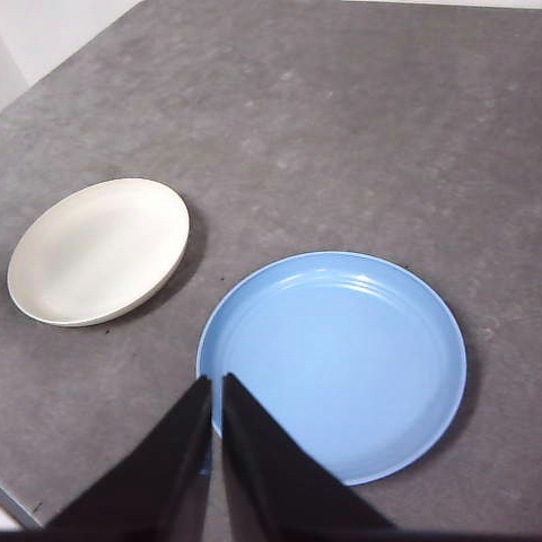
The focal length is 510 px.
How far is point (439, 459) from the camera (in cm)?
34.7
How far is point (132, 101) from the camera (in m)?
0.75
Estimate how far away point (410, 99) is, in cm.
58.8
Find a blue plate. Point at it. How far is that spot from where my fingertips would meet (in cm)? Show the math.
Where the fingertips would meet: pixel (218, 391), depth ≈ 12.3 cm
Blue plate: pixel (344, 344), depth ≈ 40.9 cm
Forward = object depth - fingertip depth = 40.9 - 12.3 = 28.6 cm
Right of the fingertips ≈ 10.4 cm
Down from the fingertips ≈ 3.1 cm
Distance = √(forward² + right² + down²) = √(28.6² + 10.4² + 3.1²) = 30.6 cm
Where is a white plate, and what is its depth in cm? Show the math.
Location: (104, 248)
Opposite edges: (15, 303), (183, 202)
Size in pixels = √((183 - 15)² + (303 - 202)²) = 196 px
Actual size ≈ 19.8 cm
Distance from the camera = focal length · actual size / size in pixels = 510 · 19.8 / 196 = 51.5 cm
